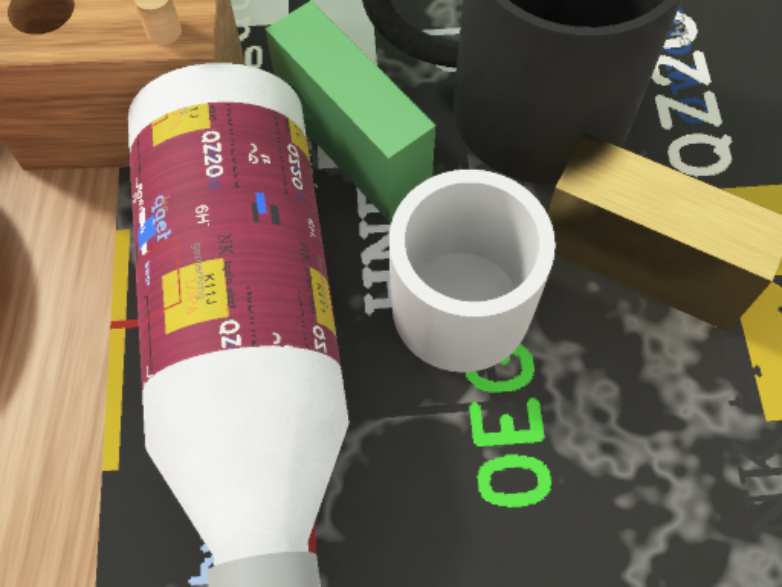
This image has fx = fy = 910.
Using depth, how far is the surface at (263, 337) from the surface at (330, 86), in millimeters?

About 97 mm.

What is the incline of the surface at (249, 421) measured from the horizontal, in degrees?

About 28°.

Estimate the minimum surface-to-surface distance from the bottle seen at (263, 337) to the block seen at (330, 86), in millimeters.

About 5 mm.

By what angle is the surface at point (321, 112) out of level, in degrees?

About 90°.

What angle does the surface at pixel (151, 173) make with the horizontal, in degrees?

About 40°.

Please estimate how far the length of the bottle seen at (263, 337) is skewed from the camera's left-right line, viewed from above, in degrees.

About 81°.

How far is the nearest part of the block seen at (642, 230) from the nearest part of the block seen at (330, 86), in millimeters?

About 43 mm.

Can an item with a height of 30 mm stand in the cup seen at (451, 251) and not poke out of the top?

Yes.

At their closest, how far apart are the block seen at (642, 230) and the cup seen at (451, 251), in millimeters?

About 12 mm.

